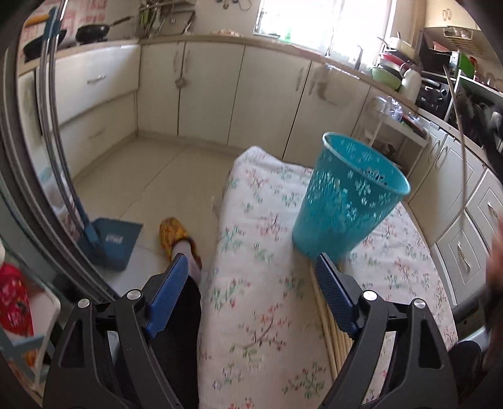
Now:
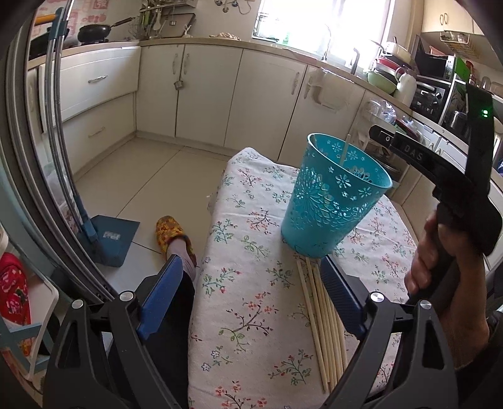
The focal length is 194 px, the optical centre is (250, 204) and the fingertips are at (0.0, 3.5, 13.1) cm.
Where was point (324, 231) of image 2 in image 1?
[339, 237]
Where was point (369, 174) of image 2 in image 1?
[385, 176]
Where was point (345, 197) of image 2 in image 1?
[364, 204]
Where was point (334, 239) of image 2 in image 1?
[349, 246]
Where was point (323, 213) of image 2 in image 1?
[339, 220]
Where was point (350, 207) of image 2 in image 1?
[369, 214]
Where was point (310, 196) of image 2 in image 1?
[325, 202]
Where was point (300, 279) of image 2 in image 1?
[314, 289]
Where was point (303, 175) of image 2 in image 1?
[318, 179]
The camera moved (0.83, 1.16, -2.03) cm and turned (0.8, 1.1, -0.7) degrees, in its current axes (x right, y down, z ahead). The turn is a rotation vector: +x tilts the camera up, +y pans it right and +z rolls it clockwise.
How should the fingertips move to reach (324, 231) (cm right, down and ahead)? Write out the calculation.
In image 1: (339, 237)
Lens distortion: too large to triangulate
Depth by eye ≈ 24.2 cm
Right of the camera ≈ 9.8 cm
Down from the camera ≈ 3.6 cm
From the fingertips = (right, down, depth) − fingertips = (9.8, 3.6, 24.2) − (0.0, 3.5, 13.1) = (9.8, 0.1, 11.1) cm
Is that point where the fingertips would close? no
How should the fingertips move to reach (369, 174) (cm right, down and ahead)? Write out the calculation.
In image 1: (385, 176)
Lens distortion: too large to triangulate
Depth by eye ≈ 25.9 cm
Right of the camera ≈ 18.6 cm
Down from the camera ≈ -4.6 cm
From the fingertips = (right, down, depth) − fingertips = (18.6, -4.6, 25.9) − (0.0, 3.5, 13.1) = (18.6, -8.1, 12.8) cm
Is that point where the fingertips would close? no
